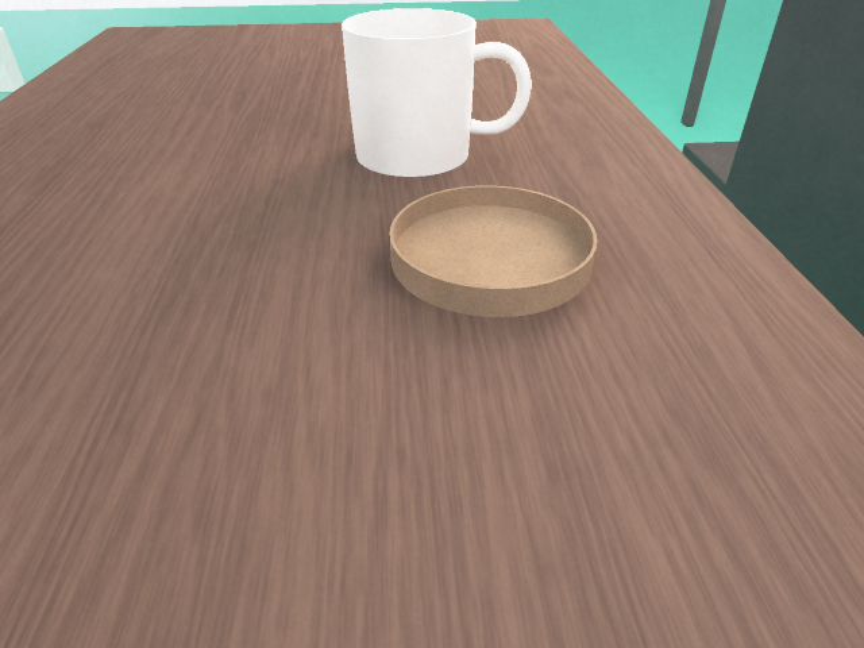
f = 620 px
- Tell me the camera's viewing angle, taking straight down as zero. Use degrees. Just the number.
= 52
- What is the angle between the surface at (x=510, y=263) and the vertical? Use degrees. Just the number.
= 90
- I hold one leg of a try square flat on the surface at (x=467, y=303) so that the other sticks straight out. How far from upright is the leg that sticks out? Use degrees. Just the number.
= 90
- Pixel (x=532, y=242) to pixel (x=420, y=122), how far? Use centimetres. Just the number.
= 13
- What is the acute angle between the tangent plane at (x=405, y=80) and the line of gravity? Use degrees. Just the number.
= 1
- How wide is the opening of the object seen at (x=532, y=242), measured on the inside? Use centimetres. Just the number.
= 11
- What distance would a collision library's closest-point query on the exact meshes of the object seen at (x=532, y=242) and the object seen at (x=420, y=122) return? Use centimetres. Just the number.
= 6
